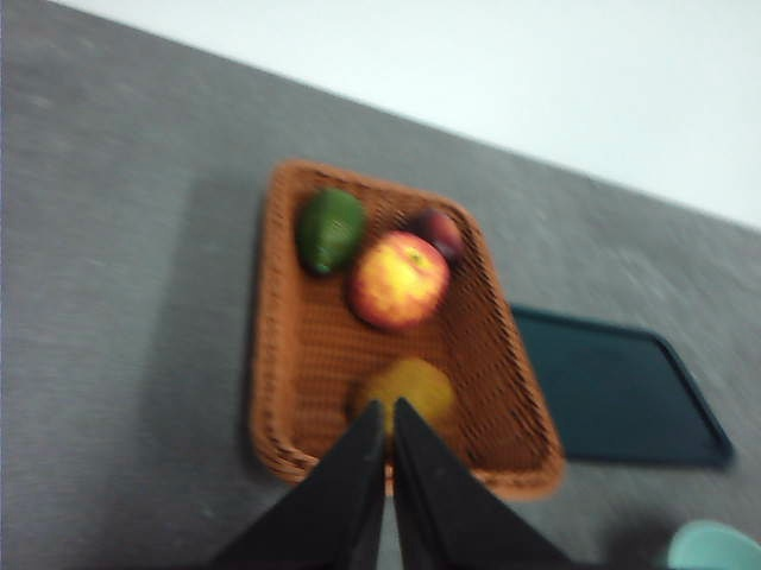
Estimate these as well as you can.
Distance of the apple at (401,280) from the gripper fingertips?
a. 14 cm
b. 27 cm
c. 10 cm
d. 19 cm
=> b
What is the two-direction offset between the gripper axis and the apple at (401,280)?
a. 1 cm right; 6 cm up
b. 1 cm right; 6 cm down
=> b
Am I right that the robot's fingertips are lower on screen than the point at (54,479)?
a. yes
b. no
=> b
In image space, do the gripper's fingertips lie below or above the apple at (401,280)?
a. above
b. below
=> b
